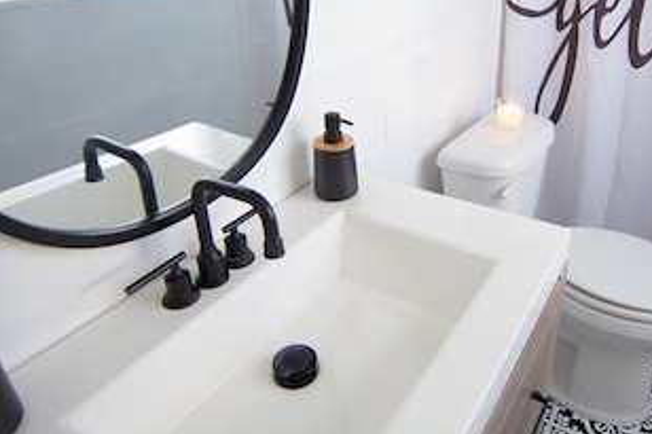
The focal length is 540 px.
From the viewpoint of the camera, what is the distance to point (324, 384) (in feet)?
2.75

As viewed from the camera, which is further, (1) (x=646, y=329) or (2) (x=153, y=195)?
(1) (x=646, y=329)

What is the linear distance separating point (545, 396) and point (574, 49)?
1.09 meters

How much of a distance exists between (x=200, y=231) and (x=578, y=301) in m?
1.00

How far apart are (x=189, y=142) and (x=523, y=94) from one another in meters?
1.26

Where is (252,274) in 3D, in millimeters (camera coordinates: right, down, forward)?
(-102, 81, 866)

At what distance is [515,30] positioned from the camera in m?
1.64

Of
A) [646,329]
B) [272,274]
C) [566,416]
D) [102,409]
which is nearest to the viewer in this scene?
[102,409]

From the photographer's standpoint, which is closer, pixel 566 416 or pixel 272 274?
pixel 272 274

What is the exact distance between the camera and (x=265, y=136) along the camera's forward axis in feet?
3.11

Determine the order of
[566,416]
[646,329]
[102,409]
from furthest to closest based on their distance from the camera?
[566,416], [646,329], [102,409]

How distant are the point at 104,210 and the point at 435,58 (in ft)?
2.94

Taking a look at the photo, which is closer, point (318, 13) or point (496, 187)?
point (318, 13)

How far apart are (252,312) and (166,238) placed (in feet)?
0.56

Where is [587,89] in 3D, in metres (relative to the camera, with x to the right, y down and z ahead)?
(0.84, -0.41, 1.60)

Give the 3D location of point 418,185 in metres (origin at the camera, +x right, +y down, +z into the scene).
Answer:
(0.26, -0.09, 1.45)

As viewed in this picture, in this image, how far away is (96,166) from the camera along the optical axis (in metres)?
0.75

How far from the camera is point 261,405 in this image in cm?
81

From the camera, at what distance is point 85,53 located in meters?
0.69

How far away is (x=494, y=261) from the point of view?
2.79ft

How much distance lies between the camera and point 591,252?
1.44 metres

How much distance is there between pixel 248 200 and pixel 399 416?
31cm

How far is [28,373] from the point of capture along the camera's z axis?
737mm
